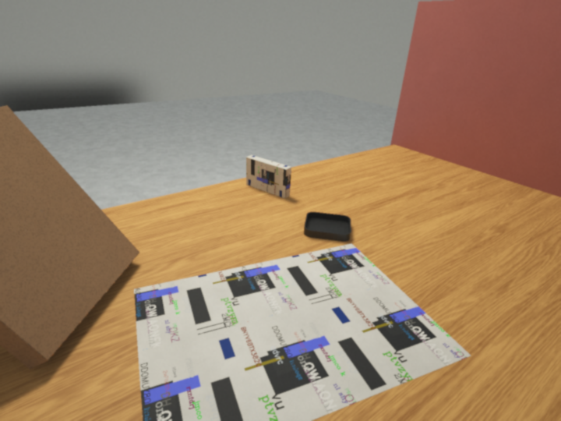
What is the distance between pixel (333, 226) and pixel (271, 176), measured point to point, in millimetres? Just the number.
158

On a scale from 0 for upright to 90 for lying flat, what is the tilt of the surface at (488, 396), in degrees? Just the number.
90

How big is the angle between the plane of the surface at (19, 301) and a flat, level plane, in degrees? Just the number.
55

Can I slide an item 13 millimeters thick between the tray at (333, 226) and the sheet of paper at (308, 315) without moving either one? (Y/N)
N.

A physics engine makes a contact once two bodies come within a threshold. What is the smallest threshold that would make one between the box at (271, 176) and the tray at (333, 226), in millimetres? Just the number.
82

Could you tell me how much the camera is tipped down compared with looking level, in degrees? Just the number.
27

